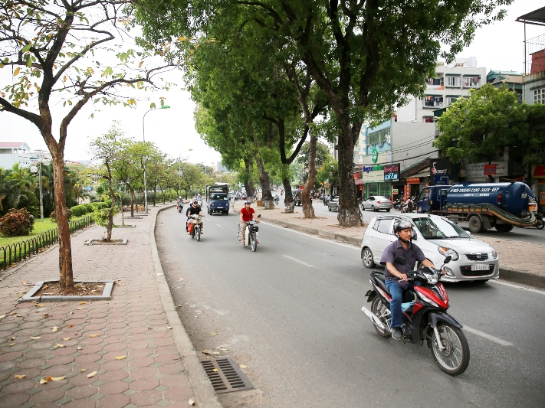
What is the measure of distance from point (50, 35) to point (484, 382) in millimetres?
7272

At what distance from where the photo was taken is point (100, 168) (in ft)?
63.6

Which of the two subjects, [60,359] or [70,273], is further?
[70,273]

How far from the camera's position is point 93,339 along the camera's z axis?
506 cm

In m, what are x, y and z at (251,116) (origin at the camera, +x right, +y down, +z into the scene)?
(-1.38, -5.65, 27.10)

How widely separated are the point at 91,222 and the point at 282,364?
21556 mm

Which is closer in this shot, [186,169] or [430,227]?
[430,227]

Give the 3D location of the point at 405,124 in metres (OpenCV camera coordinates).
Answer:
(15.38, -9.25, 48.29)

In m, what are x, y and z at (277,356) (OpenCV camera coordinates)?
(0.05, 1.77, 4.85)

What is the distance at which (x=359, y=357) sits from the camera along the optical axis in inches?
186

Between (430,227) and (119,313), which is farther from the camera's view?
(430,227)

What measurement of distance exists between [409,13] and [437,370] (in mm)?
14648

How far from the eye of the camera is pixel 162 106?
753 cm

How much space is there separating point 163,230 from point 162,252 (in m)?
7.78

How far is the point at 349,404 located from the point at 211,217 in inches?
1170

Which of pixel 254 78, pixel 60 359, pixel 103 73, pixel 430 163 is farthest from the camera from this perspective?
pixel 430 163

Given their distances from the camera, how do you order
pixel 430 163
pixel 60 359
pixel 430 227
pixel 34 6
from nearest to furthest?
1. pixel 60 359
2. pixel 34 6
3. pixel 430 227
4. pixel 430 163

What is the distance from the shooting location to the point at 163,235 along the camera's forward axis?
1899cm

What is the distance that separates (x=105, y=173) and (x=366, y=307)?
15824mm

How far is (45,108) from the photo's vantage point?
23.2ft

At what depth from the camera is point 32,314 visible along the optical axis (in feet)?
20.0

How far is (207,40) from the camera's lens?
7.55 metres

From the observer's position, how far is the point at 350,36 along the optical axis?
665 inches
